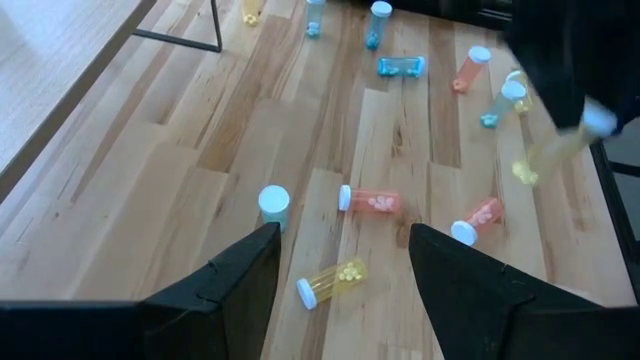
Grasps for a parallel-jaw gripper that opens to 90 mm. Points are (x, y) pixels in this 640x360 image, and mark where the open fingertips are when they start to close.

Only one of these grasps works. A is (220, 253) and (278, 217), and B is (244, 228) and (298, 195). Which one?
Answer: B

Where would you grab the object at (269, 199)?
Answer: [[248, 215], [299, 212]]

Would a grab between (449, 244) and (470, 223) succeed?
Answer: Yes

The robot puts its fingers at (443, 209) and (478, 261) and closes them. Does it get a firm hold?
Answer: Yes

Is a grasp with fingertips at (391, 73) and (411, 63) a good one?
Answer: No

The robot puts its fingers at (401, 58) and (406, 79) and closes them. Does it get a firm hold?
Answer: Yes

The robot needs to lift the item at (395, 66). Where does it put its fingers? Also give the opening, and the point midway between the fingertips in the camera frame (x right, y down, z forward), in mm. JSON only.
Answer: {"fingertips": [[372, 65], [425, 70]], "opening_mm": 77, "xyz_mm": [110, -163, 460]}

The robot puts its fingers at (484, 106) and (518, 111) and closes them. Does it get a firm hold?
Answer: Yes

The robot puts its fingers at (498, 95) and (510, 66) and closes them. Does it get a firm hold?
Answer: No

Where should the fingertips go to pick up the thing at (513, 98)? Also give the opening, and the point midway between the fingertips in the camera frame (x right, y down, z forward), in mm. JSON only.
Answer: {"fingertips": [[485, 94], [517, 116]], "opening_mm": 48, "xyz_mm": [227, -98, 409]}

